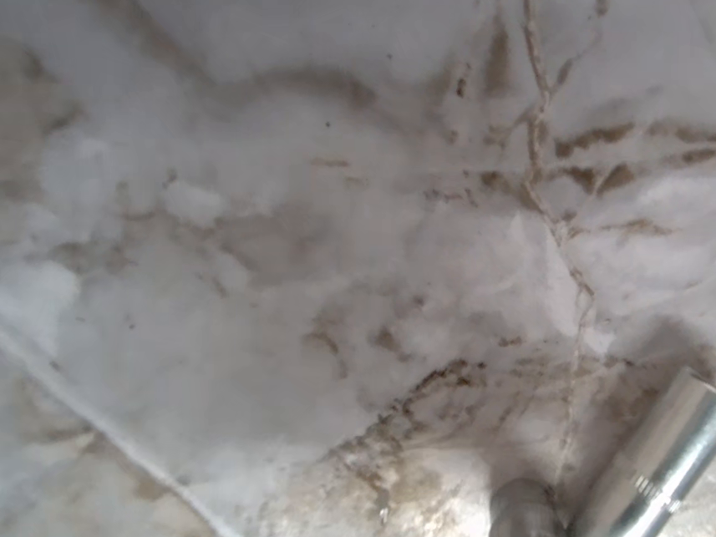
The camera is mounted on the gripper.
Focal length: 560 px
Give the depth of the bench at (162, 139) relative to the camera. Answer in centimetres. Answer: 12.8 centimetres from the camera.
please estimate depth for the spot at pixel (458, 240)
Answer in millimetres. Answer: Depth: 118 millimetres.
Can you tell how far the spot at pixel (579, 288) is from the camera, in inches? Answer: Roughly 4.5 inches from the viewpoint.
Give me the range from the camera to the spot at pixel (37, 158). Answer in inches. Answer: Somewhere near 5.3 inches.
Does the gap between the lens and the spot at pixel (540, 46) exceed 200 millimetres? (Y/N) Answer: N.
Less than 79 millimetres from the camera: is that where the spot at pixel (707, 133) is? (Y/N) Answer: N.
